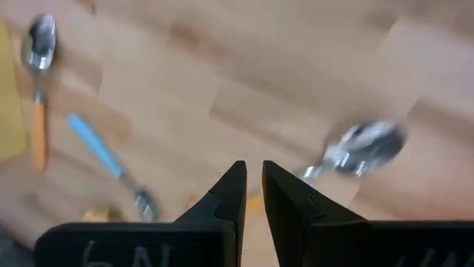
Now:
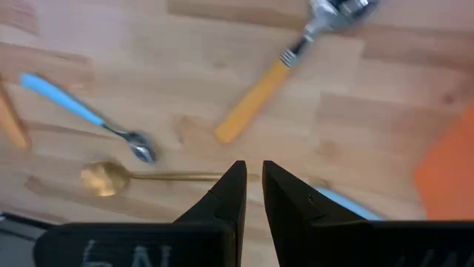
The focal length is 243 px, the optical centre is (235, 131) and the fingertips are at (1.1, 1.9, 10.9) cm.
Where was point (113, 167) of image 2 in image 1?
[114, 214]
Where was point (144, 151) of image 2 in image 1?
[147, 211]
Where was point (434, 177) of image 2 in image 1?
out of view
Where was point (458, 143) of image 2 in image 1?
out of view
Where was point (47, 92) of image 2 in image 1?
[85, 135]
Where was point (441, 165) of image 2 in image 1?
out of view
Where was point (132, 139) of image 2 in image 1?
[140, 198]
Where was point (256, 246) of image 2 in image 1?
out of view
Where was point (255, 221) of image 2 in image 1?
out of view
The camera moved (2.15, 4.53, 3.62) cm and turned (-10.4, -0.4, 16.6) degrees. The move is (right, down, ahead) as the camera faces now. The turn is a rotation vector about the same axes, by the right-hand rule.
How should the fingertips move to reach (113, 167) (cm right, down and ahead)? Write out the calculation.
In image 1: (114, 214)
Lens distortion: small
Without the rotation = (114, 214) rotated by (10.4, 0.4, -16.6) degrees = (144, 196)
Parallax in x = 144 − 113 = 31 px
Pixels from centre = 144 − 235 = -91 px
Depth = (focal length × move right − pixels from centre × move ahead) ÷ parallax = (243 × 2.15 − (-91) × 3.62) ÷ 31 = (522.45 − (-329.42)) ÷ 31 = 851.87 ÷ 31 = 27.5 cm
Right of the camera = (x − centre x) × depth ÷ focal length = (113 − 235) × 27.5 ÷ 243 = -13.8 cm
Down from the camera = (y − centre y) × depth ÷ focal length = (167 − 131) × 27.5 ÷ 243 = 4.1 cm
From the fingertips = (right, down, depth) − fingertips = (-13.8, 4.1, 27.5) − (1.1, 1.9, 10.9) = (-14.9, 2.2, 16.6) cm
Between the fingers? no
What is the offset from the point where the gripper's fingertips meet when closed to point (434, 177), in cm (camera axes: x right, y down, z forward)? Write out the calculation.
In image 1: out of view, so can't triangulate
Depth ≈ 19.0 cm
Right of the camera ≈ 15.8 cm
Down from the camera ≈ 3.7 cm
From the fingertips = (right, down, depth) − fingertips = (15.8, 3.7, 19.0) − (1.1, 1.9, 10.9) = (14.7, 1.8, 8.1) cm
Between the fingers? no
